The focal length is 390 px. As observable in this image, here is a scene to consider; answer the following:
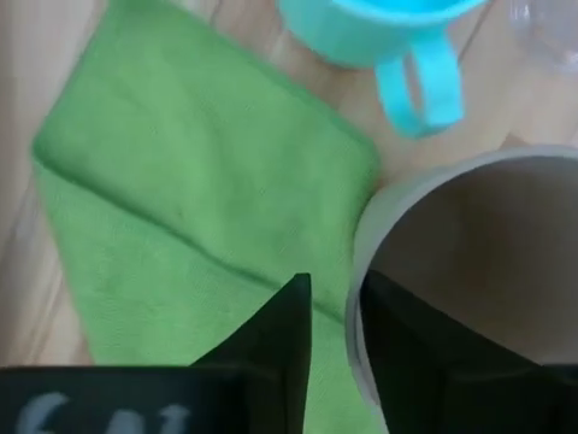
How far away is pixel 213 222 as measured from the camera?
0.20 m

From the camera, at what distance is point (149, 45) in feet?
0.63

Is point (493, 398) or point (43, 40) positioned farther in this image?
point (43, 40)

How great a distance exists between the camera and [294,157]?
0.20 m

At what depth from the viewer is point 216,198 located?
0.20m

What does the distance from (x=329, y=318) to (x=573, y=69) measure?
185mm

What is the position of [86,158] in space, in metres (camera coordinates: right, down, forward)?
(-0.103, -0.030, 0.200)

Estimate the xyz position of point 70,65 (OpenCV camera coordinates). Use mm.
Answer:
(-110, -76, 197)

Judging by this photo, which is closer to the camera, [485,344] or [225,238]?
[485,344]

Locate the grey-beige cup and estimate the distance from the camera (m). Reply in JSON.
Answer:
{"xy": [511, 265], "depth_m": 0.166}

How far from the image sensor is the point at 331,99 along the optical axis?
7.97 inches

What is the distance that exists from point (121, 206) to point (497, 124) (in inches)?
8.03

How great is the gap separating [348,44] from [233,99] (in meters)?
0.07

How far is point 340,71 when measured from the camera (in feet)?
0.66

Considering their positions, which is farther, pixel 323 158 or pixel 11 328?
pixel 11 328

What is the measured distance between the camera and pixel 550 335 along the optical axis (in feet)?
0.45

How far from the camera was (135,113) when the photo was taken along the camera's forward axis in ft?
0.65

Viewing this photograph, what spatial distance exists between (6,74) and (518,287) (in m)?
0.26
